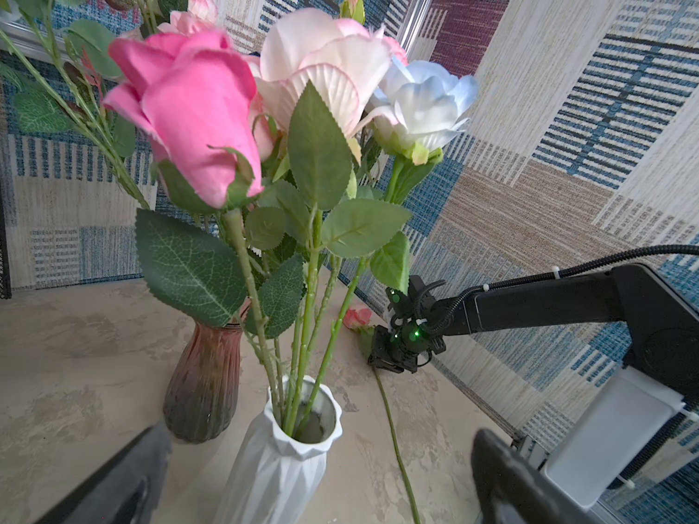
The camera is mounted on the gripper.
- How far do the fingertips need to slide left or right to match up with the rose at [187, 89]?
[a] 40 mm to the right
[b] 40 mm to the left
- b
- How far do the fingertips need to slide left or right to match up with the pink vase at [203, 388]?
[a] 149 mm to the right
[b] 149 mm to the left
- b
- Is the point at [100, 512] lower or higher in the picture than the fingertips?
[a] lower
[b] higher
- a
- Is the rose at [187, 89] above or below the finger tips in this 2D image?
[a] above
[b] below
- a
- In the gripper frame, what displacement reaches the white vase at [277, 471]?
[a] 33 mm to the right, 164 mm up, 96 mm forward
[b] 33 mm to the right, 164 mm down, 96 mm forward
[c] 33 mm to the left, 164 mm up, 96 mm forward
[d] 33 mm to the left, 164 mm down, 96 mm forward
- d
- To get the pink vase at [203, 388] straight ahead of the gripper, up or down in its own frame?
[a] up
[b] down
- b
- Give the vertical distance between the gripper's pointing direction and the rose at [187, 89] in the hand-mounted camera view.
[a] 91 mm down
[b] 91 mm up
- b
